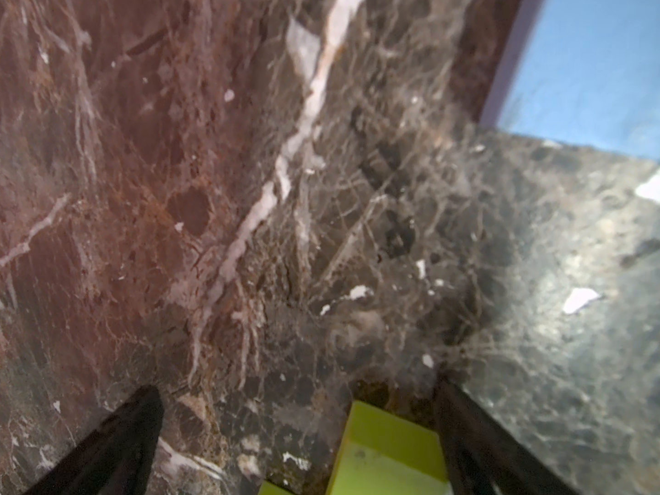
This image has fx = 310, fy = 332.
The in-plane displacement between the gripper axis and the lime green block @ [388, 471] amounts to 2.7 centimeters right and 1.5 centimeters down.
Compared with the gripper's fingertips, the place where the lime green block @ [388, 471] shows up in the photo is lower.
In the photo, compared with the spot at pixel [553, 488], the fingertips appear higher.
